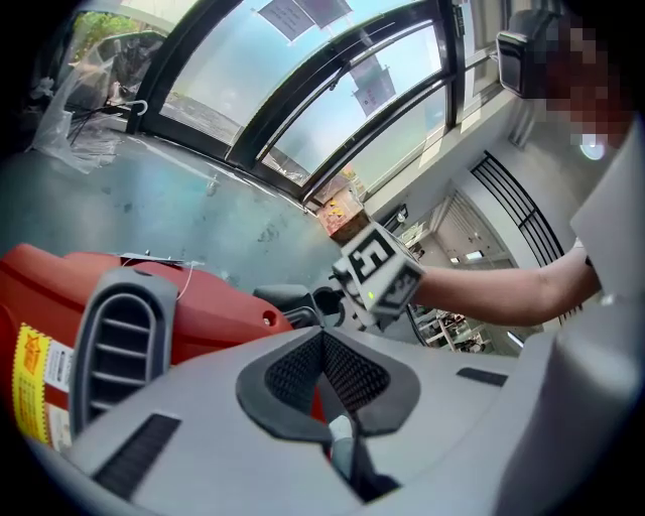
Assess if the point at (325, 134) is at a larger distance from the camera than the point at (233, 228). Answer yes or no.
yes
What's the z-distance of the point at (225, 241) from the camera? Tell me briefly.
Maybe 64 centimeters.
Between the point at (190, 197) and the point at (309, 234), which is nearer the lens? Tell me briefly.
Should be the point at (190, 197).
